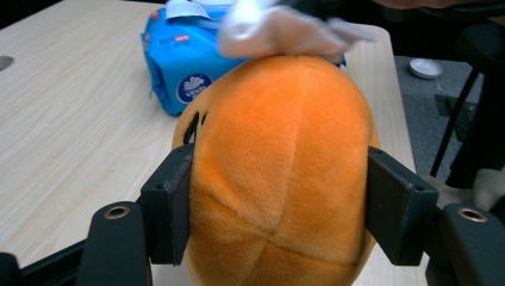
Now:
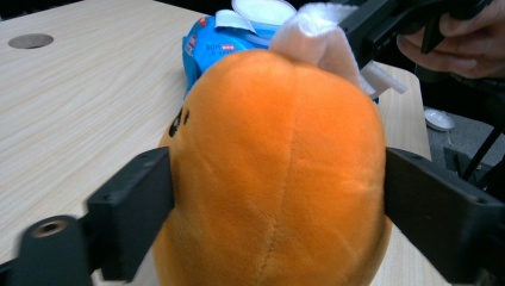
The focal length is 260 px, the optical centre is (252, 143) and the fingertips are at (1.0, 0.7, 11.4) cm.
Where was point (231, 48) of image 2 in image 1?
[185, 38]
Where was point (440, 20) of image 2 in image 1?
out of view
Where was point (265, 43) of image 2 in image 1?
[219, 26]
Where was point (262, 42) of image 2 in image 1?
[216, 26]
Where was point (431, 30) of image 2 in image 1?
out of view
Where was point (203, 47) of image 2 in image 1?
[157, 42]
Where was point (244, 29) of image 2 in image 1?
[196, 16]
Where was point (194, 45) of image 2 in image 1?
[149, 42]
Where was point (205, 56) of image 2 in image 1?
[161, 51]
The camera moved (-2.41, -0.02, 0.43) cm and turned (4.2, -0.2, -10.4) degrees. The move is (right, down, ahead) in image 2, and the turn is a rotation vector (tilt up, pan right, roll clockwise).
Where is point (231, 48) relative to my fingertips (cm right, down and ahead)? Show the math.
Same point in image 1: (185, 38)
Lens distortion: small
Without the rotation = (185, 38) rotated by (-4.2, 0.2, 10.4) degrees = (206, 50)
Shift in x = 206 - 231 = -25 px
Pixels from centre = 206 - 252 = -46 px
Depth = (focal length × move right - pixels from centre × move ahead) / shift = (260 × (-2.41) - (-46) × 0.43) / (-25) = (-626.6 - (-19.78)) / (-25) = -606.82 / (-25) = 24.3 cm
Right of the camera = (x - centre x) × depth / focal length = (231 - 252) × 24.3 / 260 = -2.0 cm
Down from the camera = (y - centre y) × depth / focal length = (48 - 143) × 24.3 / 260 = -8.9 cm
Offset = (right, down, depth) - fingertips = (-2.0, -8.9, 24.3) - (1.0, 0.7, 11.4) = (-3.0, -9.6, 12.9) cm
Would closing now pinch that exact spot? no
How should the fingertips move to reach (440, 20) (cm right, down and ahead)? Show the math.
Same point in image 1: out of view, so can't triangulate
Depth by eye ≈ 12.3 cm
Right of the camera = (x - centre x) × depth / focal length = (440 - 252) × 12.3 / 260 = 8.9 cm
Down from the camera = (y - centre y) × depth / focal length = (20 - 143) × 12.3 / 260 = -5.8 cm
Offset = (right, down, depth) - fingertips = (8.9, -5.8, 12.3) - (1.0, 0.7, 11.4) = (7.9, -6.5, 0.9) cm
Would closing now pinch that exact spot? no
